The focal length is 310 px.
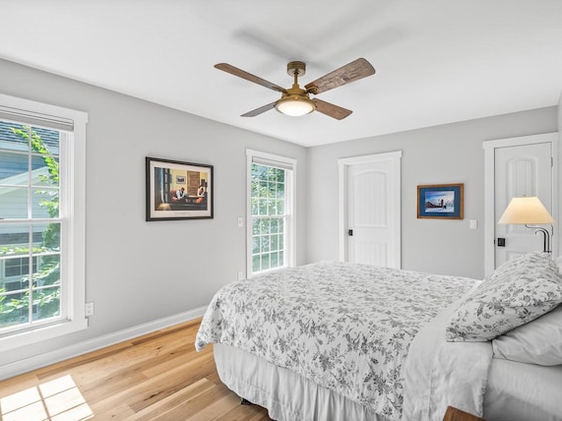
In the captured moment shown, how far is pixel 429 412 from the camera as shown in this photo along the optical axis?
1241 mm

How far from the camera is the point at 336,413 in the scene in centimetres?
163

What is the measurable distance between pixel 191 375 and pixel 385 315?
1666 mm

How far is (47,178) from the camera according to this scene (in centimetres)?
278

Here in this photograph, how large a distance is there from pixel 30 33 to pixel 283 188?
357 cm

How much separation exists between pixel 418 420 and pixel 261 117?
3.37m

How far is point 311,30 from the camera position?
6.56 feet

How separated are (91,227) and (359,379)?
268 centimetres

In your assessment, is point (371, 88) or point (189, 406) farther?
point (371, 88)

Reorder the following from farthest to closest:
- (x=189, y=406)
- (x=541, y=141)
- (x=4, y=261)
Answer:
(x=541, y=141) > (x=4, y=261) > (x=189, y=406)

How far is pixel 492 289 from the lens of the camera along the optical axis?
1.37m

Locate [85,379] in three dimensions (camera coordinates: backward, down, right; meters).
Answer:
(-2.45, 1.30, -1.50)

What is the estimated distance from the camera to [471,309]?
4.23ft

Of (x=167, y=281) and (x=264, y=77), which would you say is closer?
(x=264, y=77)

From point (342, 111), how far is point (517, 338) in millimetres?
1997

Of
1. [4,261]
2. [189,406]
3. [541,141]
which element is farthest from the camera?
[541,141]

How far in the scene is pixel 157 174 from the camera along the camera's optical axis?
3.42 metres

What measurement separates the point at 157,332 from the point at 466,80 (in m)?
3.88

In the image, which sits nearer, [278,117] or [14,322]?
[14,322]

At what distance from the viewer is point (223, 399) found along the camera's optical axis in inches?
84.7

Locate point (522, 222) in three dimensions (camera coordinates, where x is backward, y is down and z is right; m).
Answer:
(-2.49, 0.10, 2.01)

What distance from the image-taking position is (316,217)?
5337 millimetres

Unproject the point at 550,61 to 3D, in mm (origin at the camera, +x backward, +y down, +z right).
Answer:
(-2316, -1160, 2098)
